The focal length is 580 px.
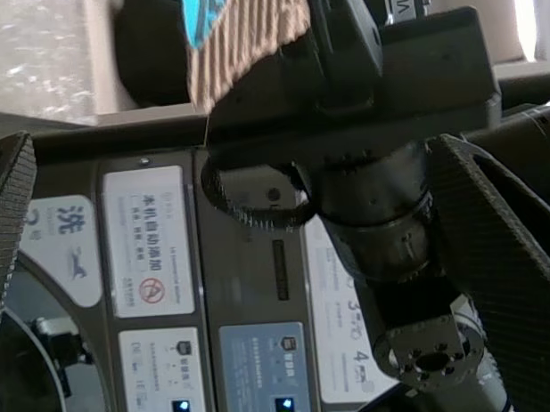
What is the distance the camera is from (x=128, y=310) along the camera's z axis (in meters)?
0.747

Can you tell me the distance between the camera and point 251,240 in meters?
0.732

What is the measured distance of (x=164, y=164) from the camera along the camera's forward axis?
2.421 ft

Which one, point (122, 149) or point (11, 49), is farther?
point (122, 149)

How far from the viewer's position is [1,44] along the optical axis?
1.599 ft

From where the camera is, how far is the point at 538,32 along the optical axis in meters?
0.721

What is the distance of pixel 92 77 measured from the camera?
2.369 ft

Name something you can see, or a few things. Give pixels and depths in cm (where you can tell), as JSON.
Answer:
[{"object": "scrap", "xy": [237, 1]}, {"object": "washing machine panel", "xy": [157, 268], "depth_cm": 73.9}]

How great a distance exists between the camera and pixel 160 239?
73.5 centimetres

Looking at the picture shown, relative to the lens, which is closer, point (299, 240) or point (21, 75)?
point (21, 75)

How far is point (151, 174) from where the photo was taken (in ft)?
2.412

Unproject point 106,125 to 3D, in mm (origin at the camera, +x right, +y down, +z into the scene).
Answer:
(-220, -106, 727)

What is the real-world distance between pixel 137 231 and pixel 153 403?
230 millimetres

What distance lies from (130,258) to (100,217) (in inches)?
2.63

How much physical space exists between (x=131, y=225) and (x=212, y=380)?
0.226m

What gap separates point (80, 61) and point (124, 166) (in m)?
0.146

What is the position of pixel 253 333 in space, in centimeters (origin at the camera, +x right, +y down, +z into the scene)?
(-3.0, 16.1, 74.5)
